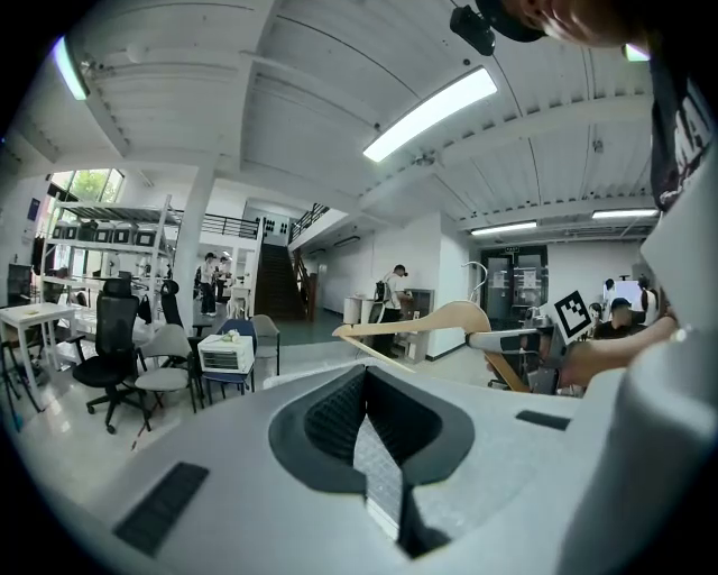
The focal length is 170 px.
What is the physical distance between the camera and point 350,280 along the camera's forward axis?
4.811 m

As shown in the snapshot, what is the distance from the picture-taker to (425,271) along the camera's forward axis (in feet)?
9.892

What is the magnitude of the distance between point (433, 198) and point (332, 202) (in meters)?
1.678

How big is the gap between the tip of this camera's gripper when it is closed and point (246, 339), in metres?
1.623

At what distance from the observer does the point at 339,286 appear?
5233 mm

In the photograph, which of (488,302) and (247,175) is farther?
(488,302)

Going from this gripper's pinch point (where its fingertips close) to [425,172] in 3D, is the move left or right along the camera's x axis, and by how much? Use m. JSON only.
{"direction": "right", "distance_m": 0.753}

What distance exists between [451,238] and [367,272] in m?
2.124

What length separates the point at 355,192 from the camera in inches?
104.18

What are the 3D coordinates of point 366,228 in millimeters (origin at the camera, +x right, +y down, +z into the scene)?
(147, -1454, 4228)

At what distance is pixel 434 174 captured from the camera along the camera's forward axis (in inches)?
76.74

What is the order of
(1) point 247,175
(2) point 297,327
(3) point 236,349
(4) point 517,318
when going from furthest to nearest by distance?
(2) point 297,327, (1) point 247,175, (4) point 517,318, (3) point 236,349

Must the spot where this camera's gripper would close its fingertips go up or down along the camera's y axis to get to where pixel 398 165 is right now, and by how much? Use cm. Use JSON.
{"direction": "up", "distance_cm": 158.3}

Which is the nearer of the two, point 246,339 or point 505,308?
point 246,339

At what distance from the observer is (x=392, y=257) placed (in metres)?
3.689

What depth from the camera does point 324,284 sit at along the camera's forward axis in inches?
234.37

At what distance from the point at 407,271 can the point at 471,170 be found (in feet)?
6.815

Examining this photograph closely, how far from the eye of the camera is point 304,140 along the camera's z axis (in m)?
1.533

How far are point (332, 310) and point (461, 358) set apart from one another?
4006 millimetres

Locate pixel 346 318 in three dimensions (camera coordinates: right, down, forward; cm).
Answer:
(-34.9, 80.8, 403.1)

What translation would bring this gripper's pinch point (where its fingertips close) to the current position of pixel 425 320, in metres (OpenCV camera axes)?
(0.102, 0.007, 0.162)

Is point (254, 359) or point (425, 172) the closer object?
point (254, 359)

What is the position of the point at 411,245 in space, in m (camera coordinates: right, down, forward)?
(1.027, -0.805, 3.311)

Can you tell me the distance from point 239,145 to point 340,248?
164.48 inches

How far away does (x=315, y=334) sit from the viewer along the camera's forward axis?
3033 mm

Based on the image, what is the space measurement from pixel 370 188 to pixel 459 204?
1.590 m

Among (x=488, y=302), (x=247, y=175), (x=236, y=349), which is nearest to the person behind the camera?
(x=236, y=349)
